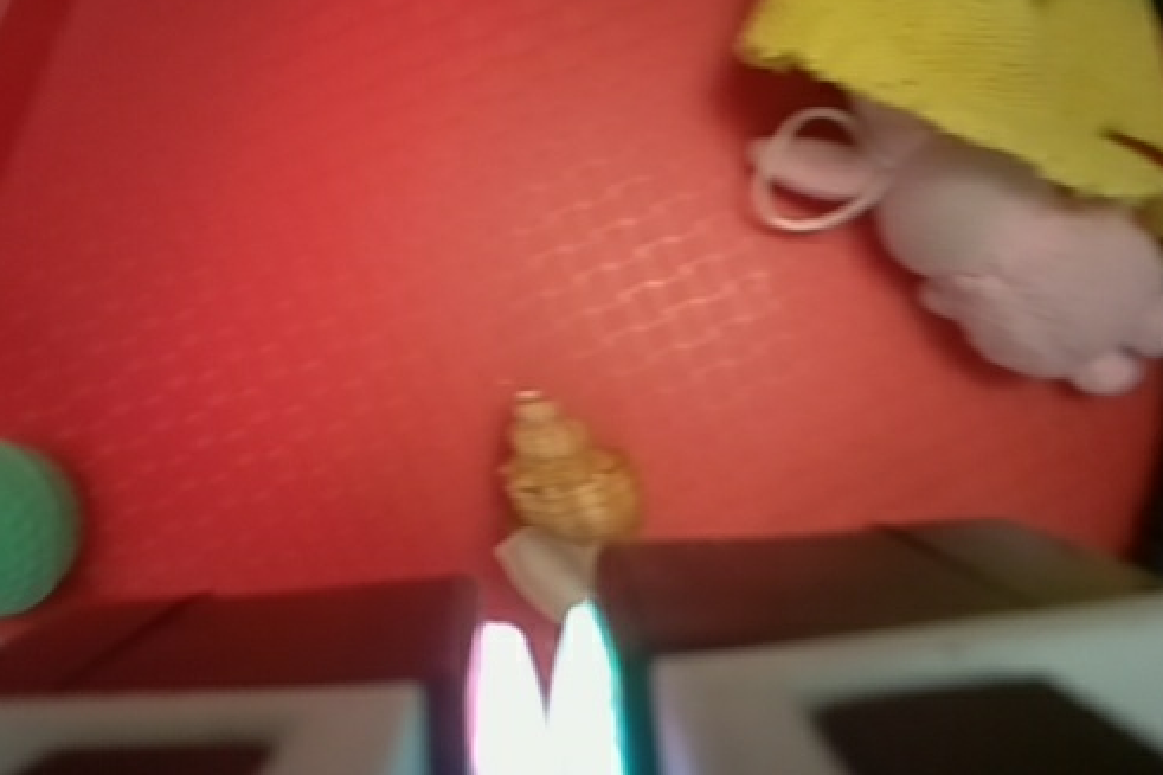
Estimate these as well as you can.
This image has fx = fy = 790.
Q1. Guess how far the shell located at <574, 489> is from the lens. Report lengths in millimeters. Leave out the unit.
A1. 162

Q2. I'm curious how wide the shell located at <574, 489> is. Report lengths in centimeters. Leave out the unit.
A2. 2.1

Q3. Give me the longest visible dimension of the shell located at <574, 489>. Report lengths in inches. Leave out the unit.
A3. 1.3

